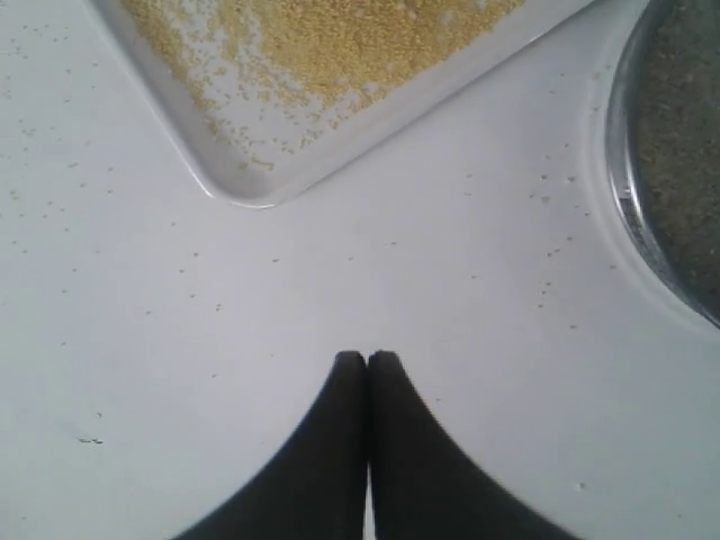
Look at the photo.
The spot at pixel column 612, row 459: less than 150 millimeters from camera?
No.
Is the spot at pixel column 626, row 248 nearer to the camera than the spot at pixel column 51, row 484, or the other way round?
The spot at pixel column 626, row 248.
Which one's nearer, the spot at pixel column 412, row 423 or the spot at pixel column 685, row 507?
The spot at pixel column 412, row 423.
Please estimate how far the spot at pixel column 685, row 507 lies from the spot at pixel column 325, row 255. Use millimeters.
217 millimeters.
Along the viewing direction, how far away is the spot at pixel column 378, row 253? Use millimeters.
287 millimeters.
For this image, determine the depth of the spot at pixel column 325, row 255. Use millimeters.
290 millimeters.
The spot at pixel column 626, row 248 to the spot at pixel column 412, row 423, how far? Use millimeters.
221 millimeters.
